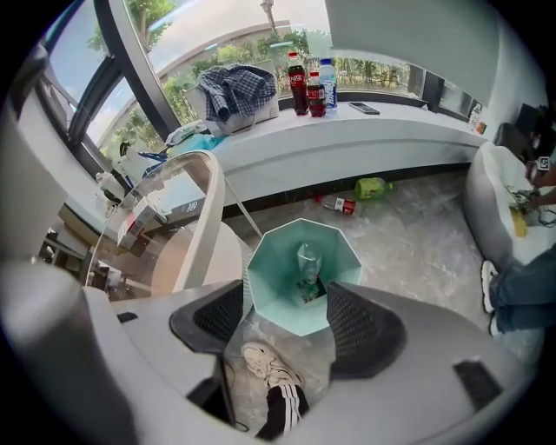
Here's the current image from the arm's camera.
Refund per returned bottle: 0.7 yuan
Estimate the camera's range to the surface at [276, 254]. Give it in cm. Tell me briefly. Approximately 33.5cm.
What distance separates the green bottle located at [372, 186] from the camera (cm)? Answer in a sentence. It's about 55.5cm away.
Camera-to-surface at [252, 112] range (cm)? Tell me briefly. About 38.2cm from the camera.
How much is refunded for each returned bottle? The refund is 0.7 yuan for each returned bottle.
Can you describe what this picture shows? A robot gripper's view of a room with a pale green bin holding a clear bottle, other bottles on the floor, and drinks and a checkered cloth on a ledge by large windows.
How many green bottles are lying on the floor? There is one green bottle lying on the floor.
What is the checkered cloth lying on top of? A white box or basket on the window ledge.
